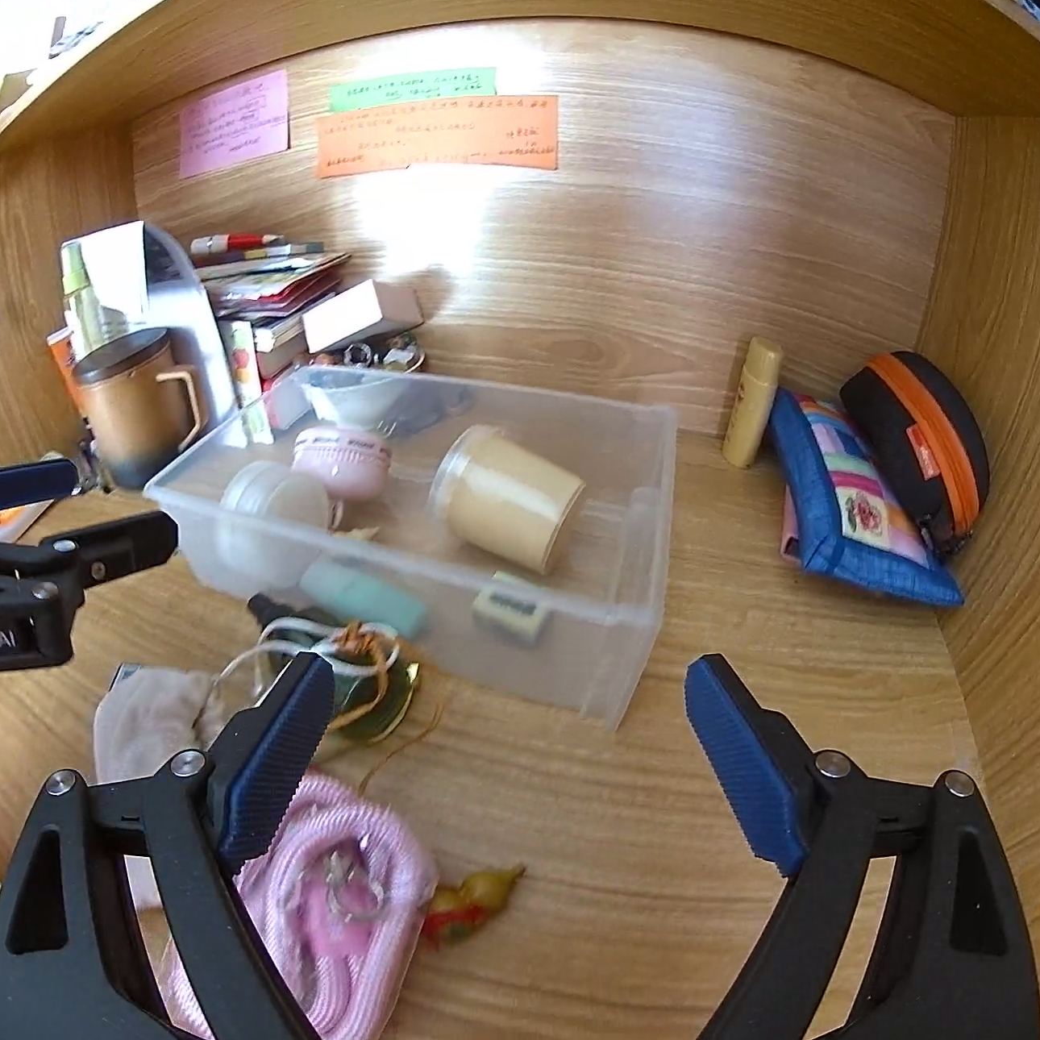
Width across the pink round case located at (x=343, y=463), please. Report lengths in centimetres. Side to side, the width of the pink round case located at (x=343, y=463) is about 4.1 centimetres.
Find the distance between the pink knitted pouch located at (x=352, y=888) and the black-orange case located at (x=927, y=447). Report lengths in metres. Measured point to point, the pink knitted pouch located at (x=352, y=888) and the black-orange case located at (x=927, y=447) are 0.347 metres apart.
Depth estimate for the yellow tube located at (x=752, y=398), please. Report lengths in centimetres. The depth of the yellow tube located at (x=752, y=398) is 32.8 centimetres.
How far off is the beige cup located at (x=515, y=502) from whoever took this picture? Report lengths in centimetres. The range from the camera to the beige cup located at (x=515, y=502) is 24.1 centimetres.
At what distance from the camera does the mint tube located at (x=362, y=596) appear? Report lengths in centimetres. The mint tube located at (x=362, y=596) is at a depth of 20.3 centimetres.
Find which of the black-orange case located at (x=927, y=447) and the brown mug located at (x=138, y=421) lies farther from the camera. Of the black-orange case located at (x=927, y=447) and the brown mug located at (x=138, y=421), the camera is farther from the brown mug.
